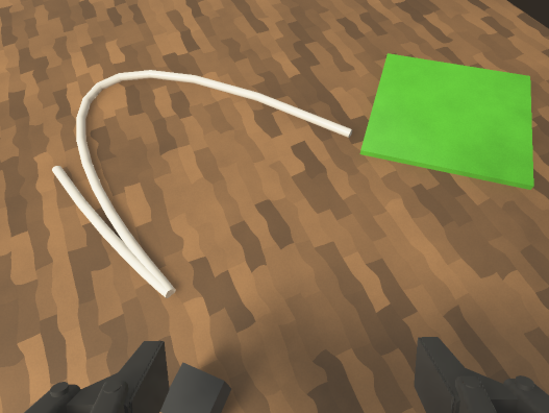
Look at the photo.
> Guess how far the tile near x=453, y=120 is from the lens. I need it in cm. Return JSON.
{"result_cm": 26.4}
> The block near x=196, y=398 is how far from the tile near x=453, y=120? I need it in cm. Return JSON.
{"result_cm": 23.2}
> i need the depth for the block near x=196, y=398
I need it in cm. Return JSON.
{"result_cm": 16.1}
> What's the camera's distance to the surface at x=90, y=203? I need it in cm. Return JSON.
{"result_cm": 24.7}
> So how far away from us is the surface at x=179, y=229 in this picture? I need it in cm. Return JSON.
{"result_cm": 23.2}
